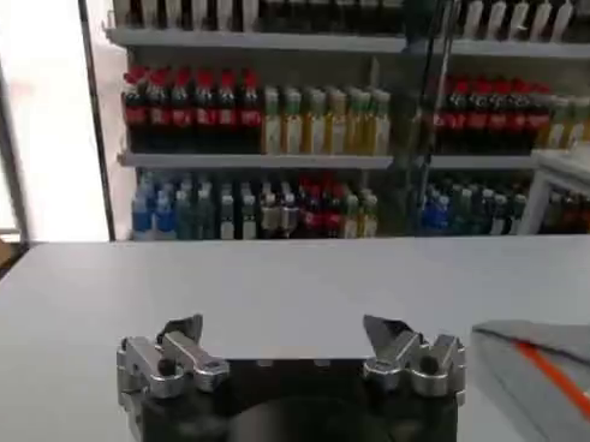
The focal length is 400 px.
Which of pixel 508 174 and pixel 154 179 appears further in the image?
pixel 508 174

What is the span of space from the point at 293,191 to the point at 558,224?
3.277ft

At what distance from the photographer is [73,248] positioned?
0.509 m

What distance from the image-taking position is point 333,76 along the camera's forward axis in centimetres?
157.4

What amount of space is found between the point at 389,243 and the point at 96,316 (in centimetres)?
39.8

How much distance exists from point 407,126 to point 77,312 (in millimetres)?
1111

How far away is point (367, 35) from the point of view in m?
1.266

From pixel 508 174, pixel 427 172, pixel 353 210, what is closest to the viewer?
pixel 427 172

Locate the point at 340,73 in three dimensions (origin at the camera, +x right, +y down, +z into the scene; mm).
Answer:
(174, -575, 1577)

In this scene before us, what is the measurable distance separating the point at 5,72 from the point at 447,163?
1.829 meters

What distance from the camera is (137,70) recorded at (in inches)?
48.84

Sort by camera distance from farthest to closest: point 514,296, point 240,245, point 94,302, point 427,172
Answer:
point 427,172 → point 240,245 → point 514,296 → point 94,302

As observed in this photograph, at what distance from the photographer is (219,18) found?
1.148 meters

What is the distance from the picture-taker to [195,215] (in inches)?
51.97

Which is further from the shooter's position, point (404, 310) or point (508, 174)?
point (508, 174)

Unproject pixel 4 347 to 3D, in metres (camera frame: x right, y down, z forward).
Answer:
(-0.262, 0.114, 0.333)

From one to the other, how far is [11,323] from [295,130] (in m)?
1.031

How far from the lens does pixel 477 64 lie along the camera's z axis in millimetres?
1603

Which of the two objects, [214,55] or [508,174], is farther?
[508,174]

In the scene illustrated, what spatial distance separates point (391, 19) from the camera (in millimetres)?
1258

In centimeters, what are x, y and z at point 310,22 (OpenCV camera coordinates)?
(4.4, -60.3, 121.5)

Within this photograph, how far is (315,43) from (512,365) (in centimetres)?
105.9

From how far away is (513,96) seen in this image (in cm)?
138.4
